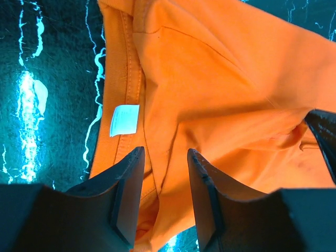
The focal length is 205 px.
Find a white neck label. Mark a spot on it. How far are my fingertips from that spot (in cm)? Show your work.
Where the fingertips would meet: at (166, 154), depth ≈ 14.9 cm
White neck label: at (125, 120), depth ≈ 17.0 cm
Forward = object depth - fingertip depth = 17.0 - 14.9 = 2.1 cm
Right of the fingertips ≈ -3.4 cm
Down from the fingertips ≈ -2.6 cm
Distance = √(forward² + right² + down²) = √(2.1² + (-3.4)² + (-2.6)²) = 4.8 cm
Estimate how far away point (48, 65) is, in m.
0.150
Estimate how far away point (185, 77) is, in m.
0.182
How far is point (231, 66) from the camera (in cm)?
18.7
